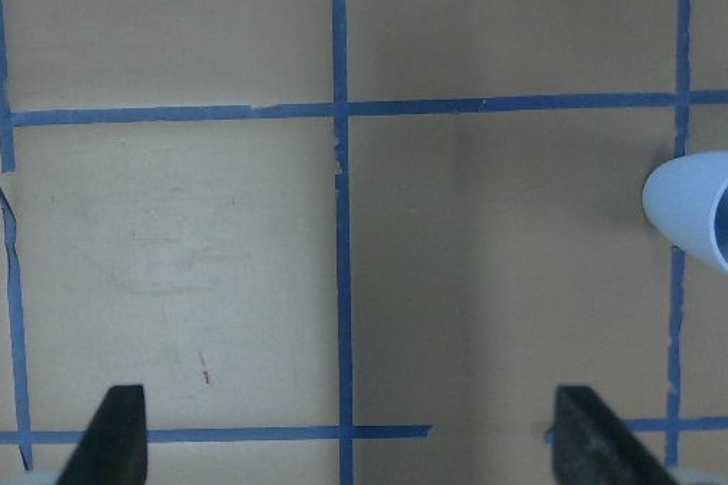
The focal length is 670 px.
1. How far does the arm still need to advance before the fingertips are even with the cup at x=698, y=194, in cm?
23.7
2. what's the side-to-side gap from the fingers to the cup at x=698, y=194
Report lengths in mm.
right by 224
